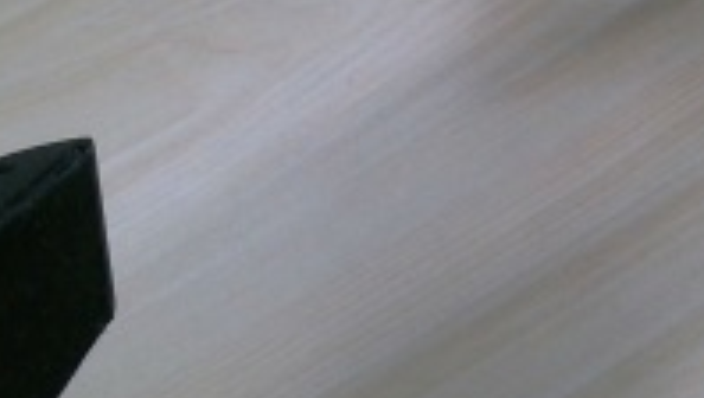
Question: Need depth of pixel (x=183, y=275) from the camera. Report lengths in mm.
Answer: Approximately 219 mm.

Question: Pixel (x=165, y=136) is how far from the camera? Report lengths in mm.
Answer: Approximately 232 mm.

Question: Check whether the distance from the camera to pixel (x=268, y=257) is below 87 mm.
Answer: No.

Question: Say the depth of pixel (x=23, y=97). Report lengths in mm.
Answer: Approximately 244 mm.

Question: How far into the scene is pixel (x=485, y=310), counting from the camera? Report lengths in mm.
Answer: Approximately 203 mm.

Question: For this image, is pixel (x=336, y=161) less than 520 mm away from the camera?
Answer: Yes.

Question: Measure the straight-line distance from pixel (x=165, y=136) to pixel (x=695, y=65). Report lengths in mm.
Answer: Approximately 155 mm.

